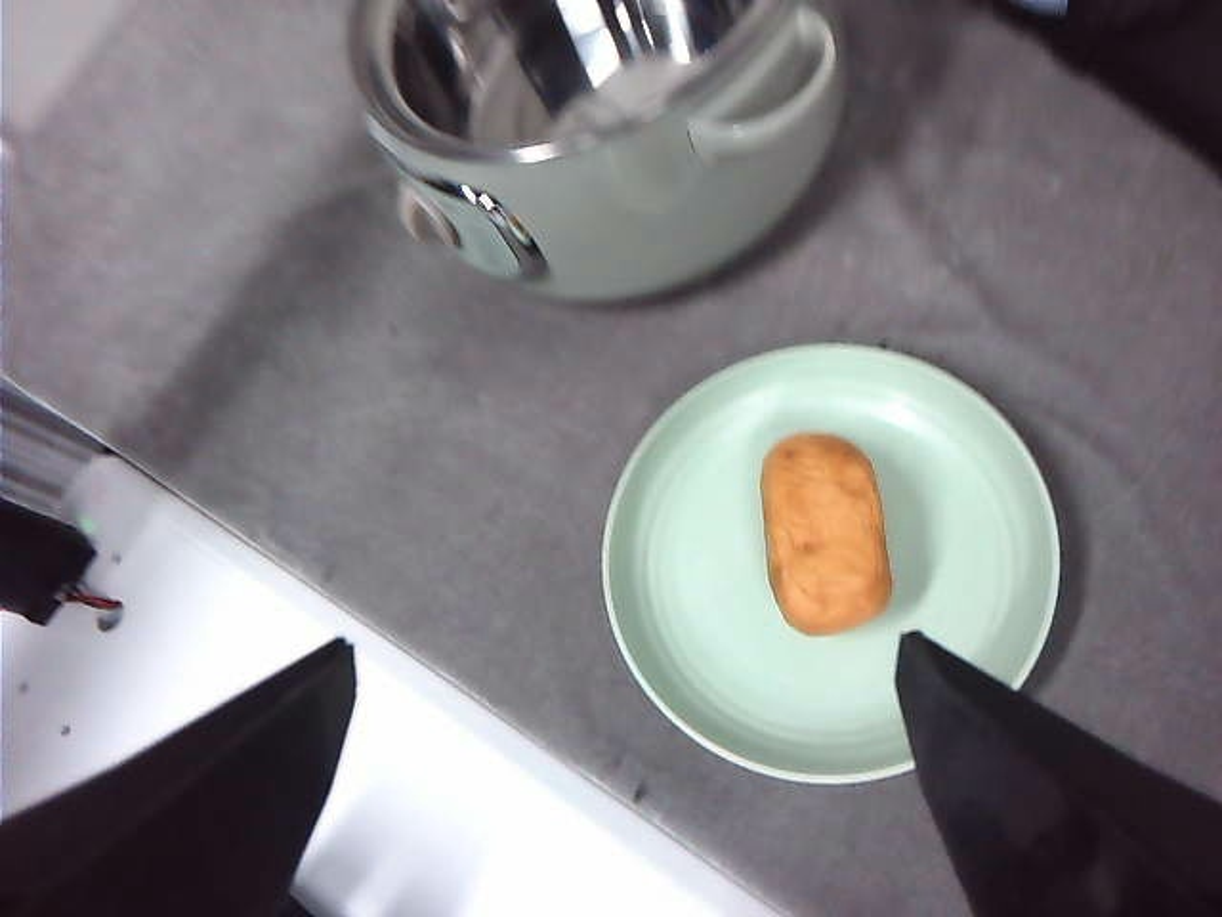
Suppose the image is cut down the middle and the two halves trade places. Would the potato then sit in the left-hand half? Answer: yes
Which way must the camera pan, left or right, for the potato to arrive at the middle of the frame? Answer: right
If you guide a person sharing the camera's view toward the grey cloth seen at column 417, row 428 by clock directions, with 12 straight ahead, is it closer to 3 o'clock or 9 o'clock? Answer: 9 o'clock
